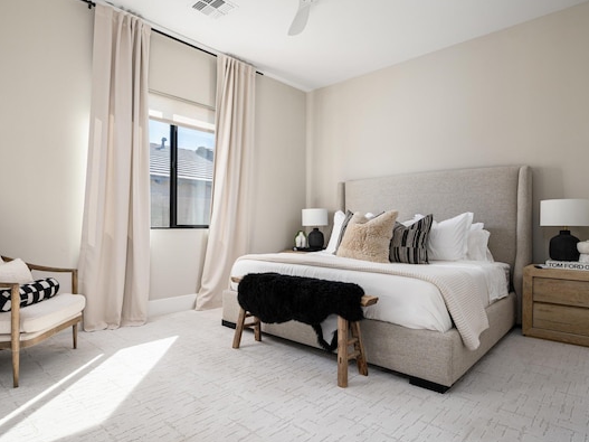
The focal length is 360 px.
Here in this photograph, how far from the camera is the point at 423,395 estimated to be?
2082mm

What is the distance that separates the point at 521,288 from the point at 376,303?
1971 mm

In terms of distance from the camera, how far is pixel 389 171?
4.63 meters

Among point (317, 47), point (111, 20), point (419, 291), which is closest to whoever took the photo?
point (419, 291)

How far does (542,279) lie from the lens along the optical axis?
3.15m

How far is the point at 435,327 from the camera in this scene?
7.02 ft

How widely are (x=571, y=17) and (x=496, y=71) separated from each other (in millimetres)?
675

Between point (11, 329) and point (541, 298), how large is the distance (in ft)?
12.8

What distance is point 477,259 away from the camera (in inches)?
138

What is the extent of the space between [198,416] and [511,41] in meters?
4.36

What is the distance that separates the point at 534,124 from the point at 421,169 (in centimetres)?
114

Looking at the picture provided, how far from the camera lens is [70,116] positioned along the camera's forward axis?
10.2 ft

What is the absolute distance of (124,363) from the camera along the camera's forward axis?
2.45 metres

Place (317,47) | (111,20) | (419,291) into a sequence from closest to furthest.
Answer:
(419,291), (111,20), (317,47)

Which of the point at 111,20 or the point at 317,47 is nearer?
the point at 111,20

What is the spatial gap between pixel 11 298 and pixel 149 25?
9.41 feet

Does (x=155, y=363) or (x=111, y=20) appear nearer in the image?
(x=155, y=363)

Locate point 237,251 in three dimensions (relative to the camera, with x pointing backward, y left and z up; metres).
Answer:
(-4.41, 0.71, -0.38)

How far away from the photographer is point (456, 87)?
412 cm

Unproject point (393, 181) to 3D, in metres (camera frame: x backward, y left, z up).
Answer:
(-4.42, -1.20, 0.47)

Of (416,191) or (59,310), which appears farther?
(416,191)

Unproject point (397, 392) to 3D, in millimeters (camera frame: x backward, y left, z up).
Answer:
(-2117, -599, -1005)

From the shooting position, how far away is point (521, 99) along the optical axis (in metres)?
3.71
